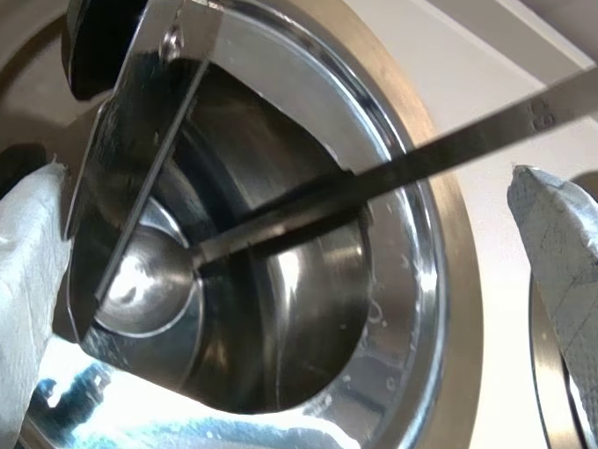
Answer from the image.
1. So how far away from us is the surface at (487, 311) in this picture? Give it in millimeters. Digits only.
346
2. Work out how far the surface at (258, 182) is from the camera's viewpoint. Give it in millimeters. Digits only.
252
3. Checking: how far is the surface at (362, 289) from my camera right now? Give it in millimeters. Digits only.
275
